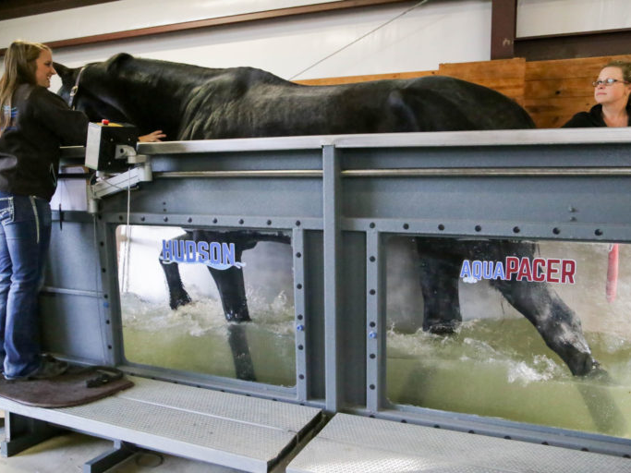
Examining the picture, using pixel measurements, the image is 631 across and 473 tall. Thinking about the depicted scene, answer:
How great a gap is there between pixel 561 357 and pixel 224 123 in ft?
6.47

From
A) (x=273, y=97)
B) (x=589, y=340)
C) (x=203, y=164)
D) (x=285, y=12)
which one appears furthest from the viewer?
(x=285, y=12)

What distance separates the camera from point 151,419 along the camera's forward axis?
1928 millimetres

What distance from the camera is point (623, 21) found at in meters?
3.34

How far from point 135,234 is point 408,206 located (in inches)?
49.6

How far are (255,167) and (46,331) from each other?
4.94 ft

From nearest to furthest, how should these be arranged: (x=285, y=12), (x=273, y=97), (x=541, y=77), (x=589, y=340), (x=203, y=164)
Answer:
(x=589, y=340) → (x=203, y=164) → (x=273, y=97) → (x=541, y=77) → (x=285, y=12)

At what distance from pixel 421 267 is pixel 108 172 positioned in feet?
4.32

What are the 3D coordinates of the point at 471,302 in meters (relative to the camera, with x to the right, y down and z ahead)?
(0.56, 0.24, 1.88)

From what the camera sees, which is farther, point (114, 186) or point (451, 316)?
point (114, 186)

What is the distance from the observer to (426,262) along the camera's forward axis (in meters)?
1.92

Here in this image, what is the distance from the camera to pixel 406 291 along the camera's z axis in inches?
77.5

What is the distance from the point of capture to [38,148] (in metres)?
2.21

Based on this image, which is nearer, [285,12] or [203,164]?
[203,164]

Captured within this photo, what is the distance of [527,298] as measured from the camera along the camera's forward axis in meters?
1.79

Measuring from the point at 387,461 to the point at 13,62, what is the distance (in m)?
2.16

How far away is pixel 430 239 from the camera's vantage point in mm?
1875

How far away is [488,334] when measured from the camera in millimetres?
1908

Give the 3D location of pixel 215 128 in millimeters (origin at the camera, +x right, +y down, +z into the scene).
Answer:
(-544, -586, 2843)

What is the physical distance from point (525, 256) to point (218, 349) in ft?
4.42

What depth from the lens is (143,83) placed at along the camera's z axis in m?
3.13

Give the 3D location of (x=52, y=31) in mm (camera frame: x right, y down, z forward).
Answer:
(-2637, -2049, 5213)
